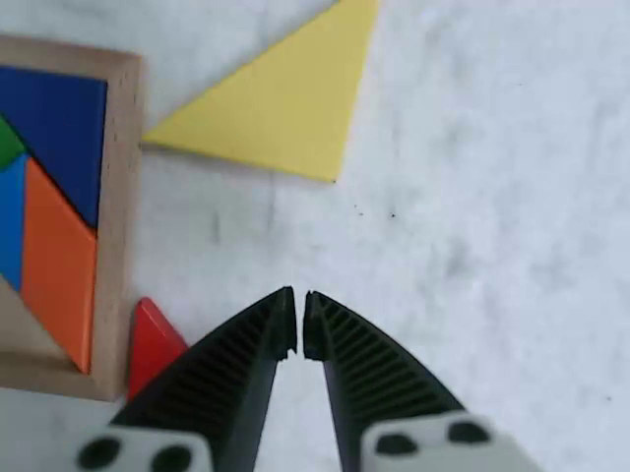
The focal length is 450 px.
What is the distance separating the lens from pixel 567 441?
0.169m

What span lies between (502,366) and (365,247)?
0.221ft

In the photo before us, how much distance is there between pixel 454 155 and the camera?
158mm

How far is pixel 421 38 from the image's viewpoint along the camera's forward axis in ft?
0.503

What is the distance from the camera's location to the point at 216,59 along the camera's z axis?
0.516 feet

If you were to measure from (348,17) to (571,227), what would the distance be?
0.106 m

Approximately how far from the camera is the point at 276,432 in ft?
0.567

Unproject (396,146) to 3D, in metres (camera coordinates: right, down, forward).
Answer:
(0.031, -0.029, 0.158)

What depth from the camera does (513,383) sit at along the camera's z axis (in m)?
0.167

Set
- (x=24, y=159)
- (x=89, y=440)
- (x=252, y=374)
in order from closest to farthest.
(x=89, y=440)
(x=252, y=374)
(x=24, y=159)

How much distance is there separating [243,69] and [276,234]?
5.8cm

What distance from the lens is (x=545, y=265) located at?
0.161 metres

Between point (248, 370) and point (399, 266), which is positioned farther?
point (399, 266)

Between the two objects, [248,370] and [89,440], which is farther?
[248,370]

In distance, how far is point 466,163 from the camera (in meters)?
0.158

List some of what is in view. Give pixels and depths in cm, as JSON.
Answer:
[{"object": "yellow triangle", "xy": [281, 109], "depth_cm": 15.3}]

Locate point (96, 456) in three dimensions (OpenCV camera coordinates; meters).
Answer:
(-0.034, 0.036, 0.072)

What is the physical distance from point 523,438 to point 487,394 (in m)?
0.022
